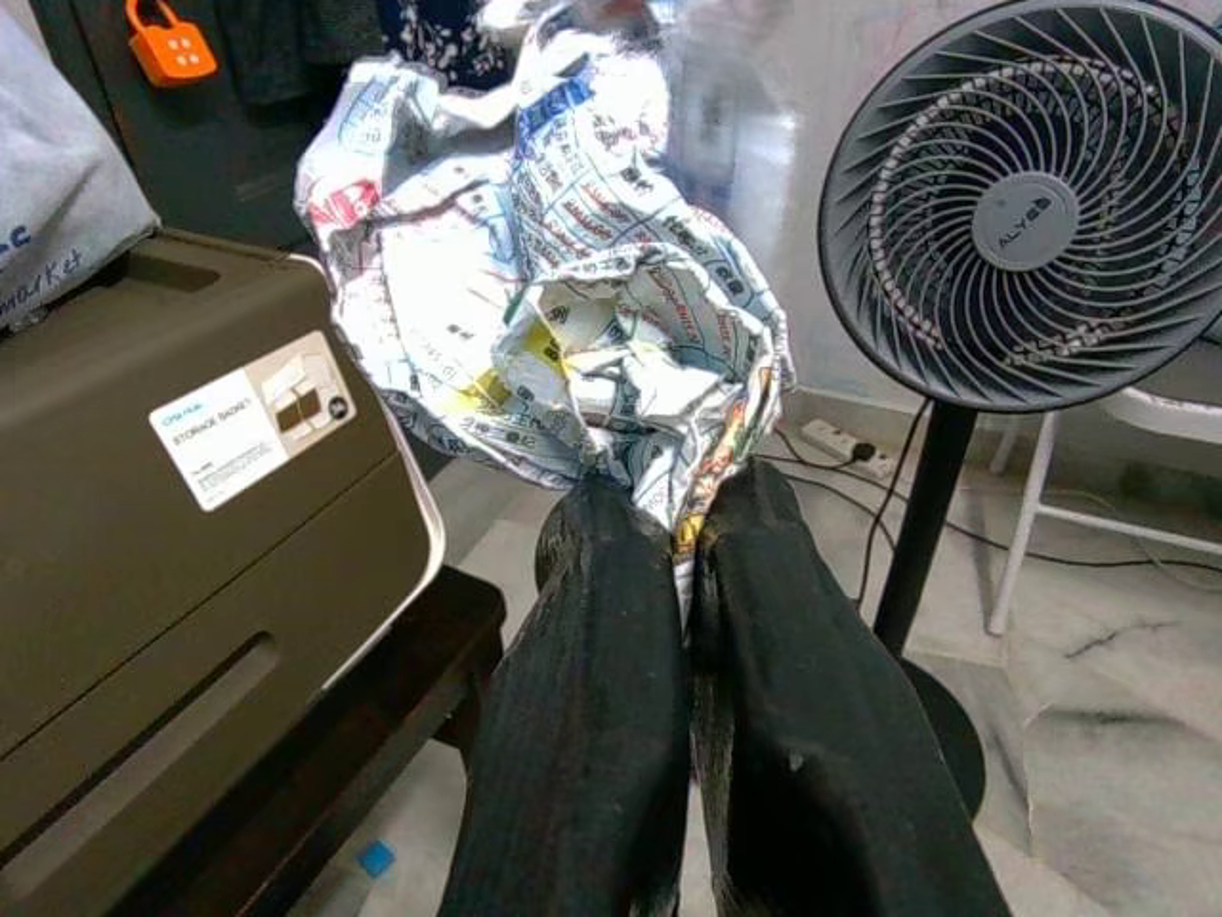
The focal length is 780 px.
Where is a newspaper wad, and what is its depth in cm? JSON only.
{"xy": [554, 319], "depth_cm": 9.5}
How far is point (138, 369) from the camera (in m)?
0.32
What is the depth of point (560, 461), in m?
0.09
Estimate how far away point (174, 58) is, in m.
0.72
